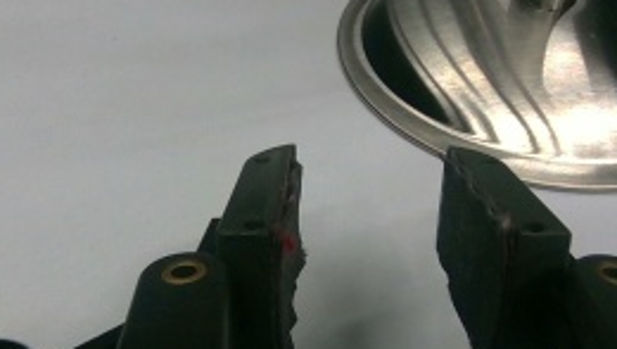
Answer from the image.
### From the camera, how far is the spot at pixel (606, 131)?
15.7cm.

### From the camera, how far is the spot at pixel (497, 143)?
15.7cm.

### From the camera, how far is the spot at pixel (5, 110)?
18.3cm.

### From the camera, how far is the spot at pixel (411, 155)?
16.0cm.

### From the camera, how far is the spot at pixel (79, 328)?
12.7cm.

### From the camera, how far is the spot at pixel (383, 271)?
13.4cm.

